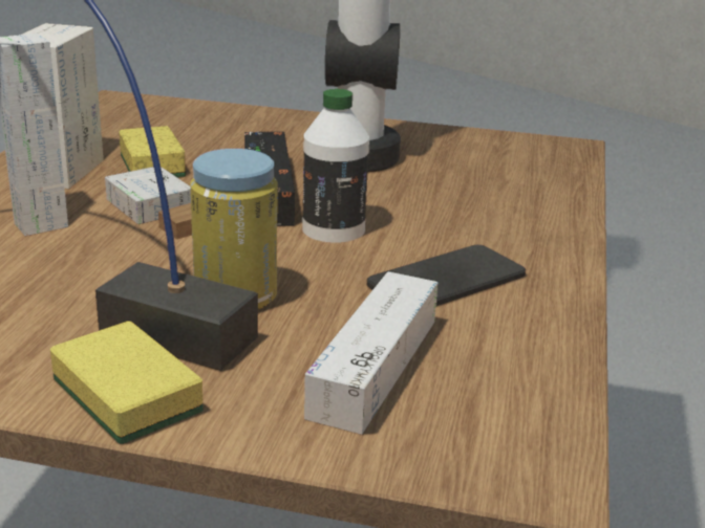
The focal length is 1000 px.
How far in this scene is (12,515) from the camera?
5.112 feet

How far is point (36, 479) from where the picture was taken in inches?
64.59

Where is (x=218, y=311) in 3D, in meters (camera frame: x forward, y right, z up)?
(0.799, -0.108, -0.038)

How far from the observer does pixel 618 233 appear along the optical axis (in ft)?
8.639

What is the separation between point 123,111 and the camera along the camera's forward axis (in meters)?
1.400

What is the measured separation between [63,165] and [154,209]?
0.144 metres

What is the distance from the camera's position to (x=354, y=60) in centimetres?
116.6

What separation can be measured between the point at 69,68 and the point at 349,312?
0.455 m

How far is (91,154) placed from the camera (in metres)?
1.186

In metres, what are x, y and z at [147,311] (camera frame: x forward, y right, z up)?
(0.812, -0.168, -0.039)

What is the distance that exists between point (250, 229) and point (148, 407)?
199 mm

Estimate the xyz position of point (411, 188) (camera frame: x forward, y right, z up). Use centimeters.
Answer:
(117.9, 7.0, 9.0)

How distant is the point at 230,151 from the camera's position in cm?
88.2

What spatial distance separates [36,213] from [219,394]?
0.362m

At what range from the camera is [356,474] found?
694 mm

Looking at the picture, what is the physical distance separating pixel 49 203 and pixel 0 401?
12.51 inches

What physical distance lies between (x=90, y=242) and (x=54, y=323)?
16.6 cm

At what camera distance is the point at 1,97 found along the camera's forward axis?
97.5 cm
